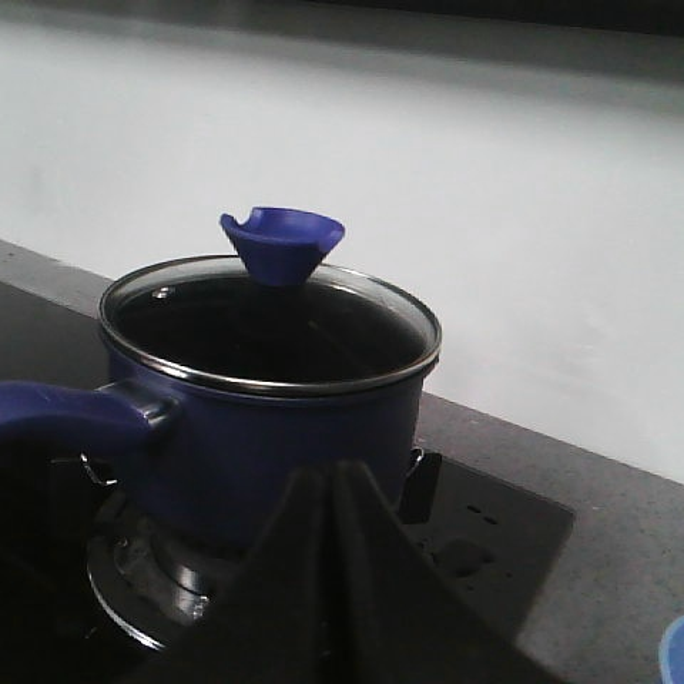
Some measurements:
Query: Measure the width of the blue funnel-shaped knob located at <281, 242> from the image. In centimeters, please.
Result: 4.7
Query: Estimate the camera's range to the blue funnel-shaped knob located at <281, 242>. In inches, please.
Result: 12.4
